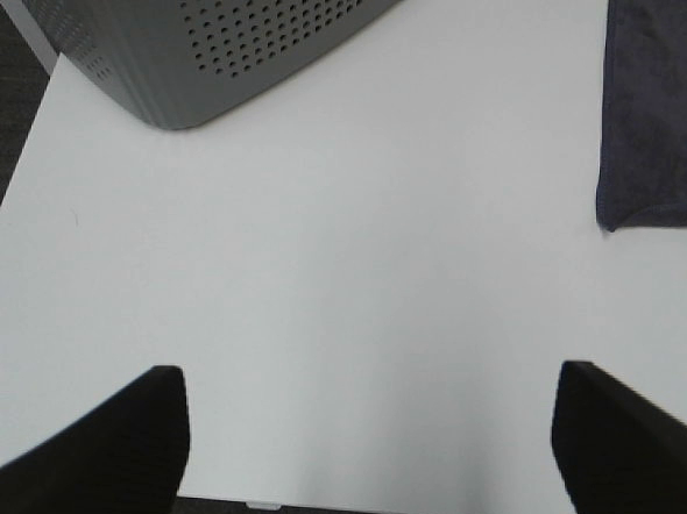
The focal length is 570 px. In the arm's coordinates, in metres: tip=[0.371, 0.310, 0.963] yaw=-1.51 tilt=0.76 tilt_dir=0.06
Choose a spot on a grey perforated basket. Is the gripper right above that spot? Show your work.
Grey perforated basket: at (177, 61)
Where the gripper would land: (359, 460)
Gap right in the picture ≈ -0.119 m
Gap up in the picture ≈ 0.233 m
Picture right, in the arm's axes = (cos(yaw), sin(yaw)) = (cos(-1.51), sin(-1.51)) = (0.061, -0.998)
Picture up, in the arm's axes = (-sin(yaw), cos(yaw)) = (0.998, 0.061)
Move = gap right × picture right + gap up × picture up = -0.119 × (0.061, -0.998) + 0.233 × (0.998, 0.061) = (0.225, 0.133) m
Target = tip + move = (0.371, 0.310) + (0.225, 0.133) = (0.596, 0.443) m
Length of the move = √(0.225² + 0.133²) = 0.261 m
Lined up (within 0.02 m)? 0.261 ≥ 0.02, so no
